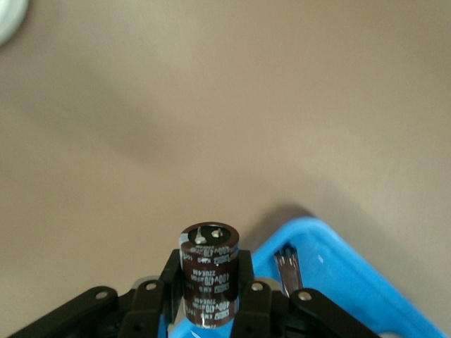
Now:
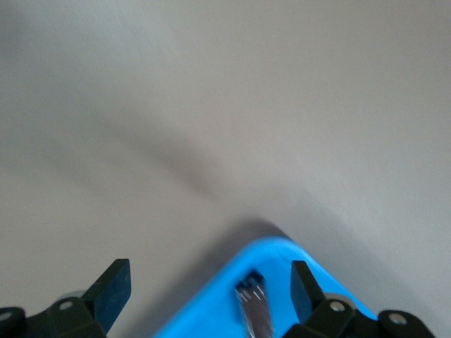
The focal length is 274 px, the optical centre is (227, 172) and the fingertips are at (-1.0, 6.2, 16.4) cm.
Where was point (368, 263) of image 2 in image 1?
[382, 240]
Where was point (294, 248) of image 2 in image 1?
[322, 226]
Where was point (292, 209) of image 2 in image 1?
[320, 196]
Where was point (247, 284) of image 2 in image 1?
[283, 253]
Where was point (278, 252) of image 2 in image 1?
[309, 229]
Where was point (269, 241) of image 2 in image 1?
[302, 221]
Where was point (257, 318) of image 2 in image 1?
[289, 278]
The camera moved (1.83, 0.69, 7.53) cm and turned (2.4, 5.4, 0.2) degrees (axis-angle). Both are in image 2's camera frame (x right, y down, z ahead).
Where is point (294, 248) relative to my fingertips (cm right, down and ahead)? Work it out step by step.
Same point in image 1: (322, 226)
Lens distortion: small
With the camera's turn undone = (322, 226) rotated by (-2.4, -5.4, -0.2) degrees = (295, 236)
Shift in y = 236 - 248 = -12 px
Pixels from centre = 236 - 172 = 64 px
Depth = (focal length * move down - pixels from centre * move ahead) / shift = (274 * 0.69 - 64 * 7.53) / (-12) = (189.06 - 481.92) / (-12) = -292.86 / (-12) = 24.4 cm
Right of the camera = (x - centre x) * depth / focal length = (294 - 227) * 24.4 / 274 = 6.0 cm
Down from the camera = (y - centre y) * depth / focal length = (248 - 172) * 24.4 / 274 = 6.8 cm
Offset = (right, down, depth) - fingertips = (6.0, 6.8, 24.4) - (-1.0, 6.2, 16.4) = (7.0, 0.6, 8.0) cm
Between the fingers? no
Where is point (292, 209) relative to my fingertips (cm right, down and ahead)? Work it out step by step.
Same point in image 1: (320, 196)
Lens distortion: small
With the camera's turn undone = (320, 196) rotated by (-2.4, -5.4, -0.2) degrees = (292, 207)
Shift in y = 207 - 209 = -2 px, too small to triangulate
Depth by eye: about 25.9 cm
Right of the camera = (x - centre x) * depth / focal length = (292 - 227) * 25.9 / 274 = 6.1 cm
Down from the camera = (y - centre y) * depth / focal length = (209 - 172) * 25.9 / 274 = 3.5 cm
Offset = (right, down, depth) - fingertips = (6.1, 3.5, 25.9) - (-1.0, 6.2, 16.4) = (7.1, -2.7, 9.5) cm
Between the fingers? no
